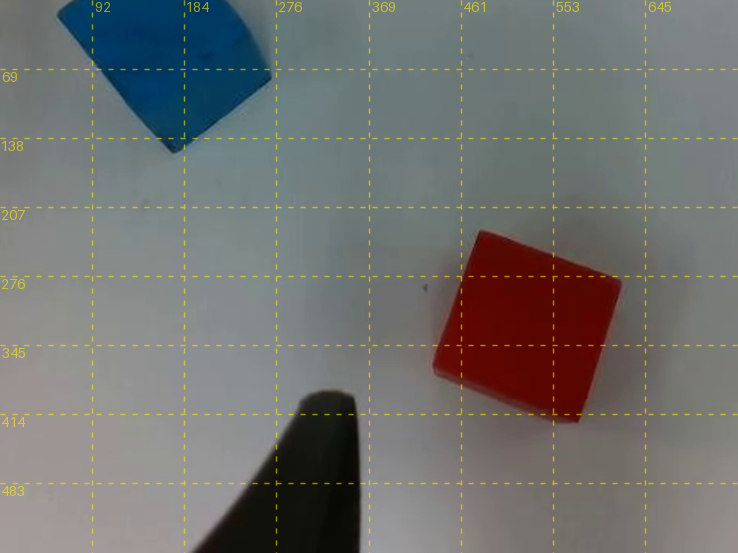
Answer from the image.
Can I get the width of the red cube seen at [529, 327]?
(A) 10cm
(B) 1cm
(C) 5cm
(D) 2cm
(C)

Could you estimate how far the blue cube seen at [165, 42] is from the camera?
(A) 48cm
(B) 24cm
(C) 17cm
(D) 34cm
(D)

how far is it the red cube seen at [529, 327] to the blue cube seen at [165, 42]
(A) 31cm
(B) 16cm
(B)

